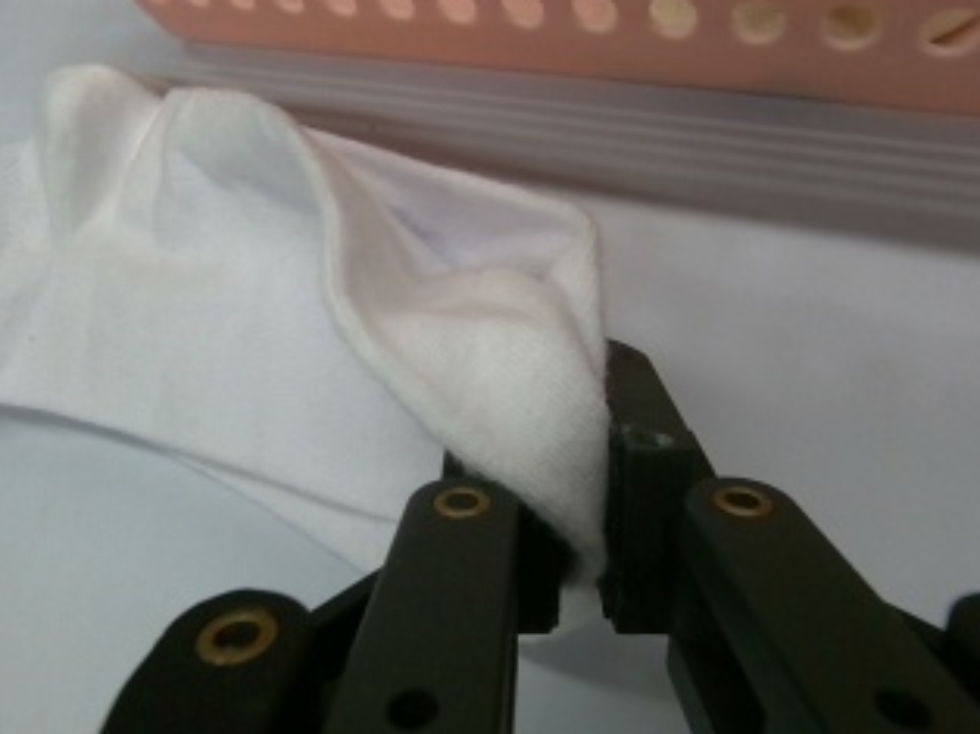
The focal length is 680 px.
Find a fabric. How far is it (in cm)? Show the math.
Pixel: (195, 276)
Edge pixels: (194, 461), (294, 126)
Apparent size = sqrt((294 - 194)^2 + (461 - 126)^2) = 350 px
Actual size ≈ 7.1 cm
Depth = focal length * actual size / apparent size = 680 * 7.1 / 350 = 13.8 cm
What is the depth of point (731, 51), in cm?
12.7
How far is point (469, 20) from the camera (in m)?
0.14
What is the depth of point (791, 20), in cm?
11.6
